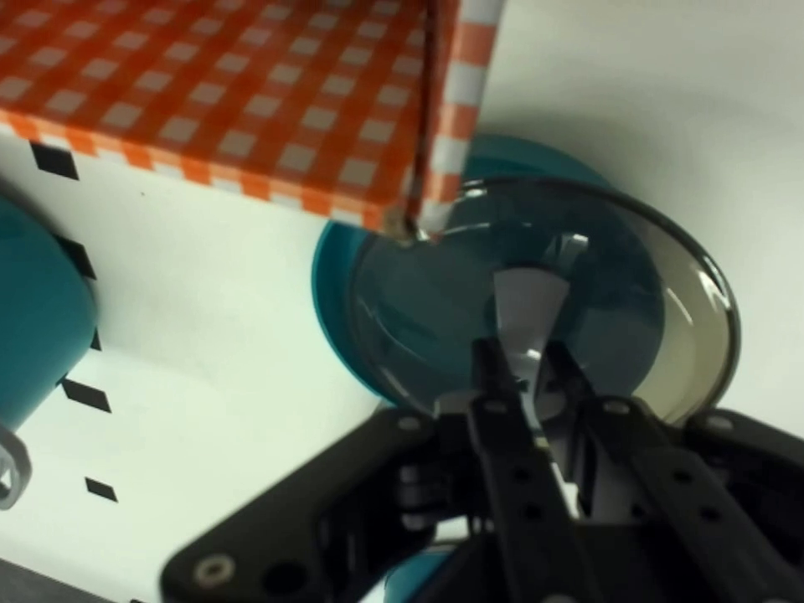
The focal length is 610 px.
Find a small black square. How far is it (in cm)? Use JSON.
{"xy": [63, 166], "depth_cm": 24.6}
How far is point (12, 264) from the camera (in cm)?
24.4
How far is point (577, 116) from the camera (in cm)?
18.0
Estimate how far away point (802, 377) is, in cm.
21.3
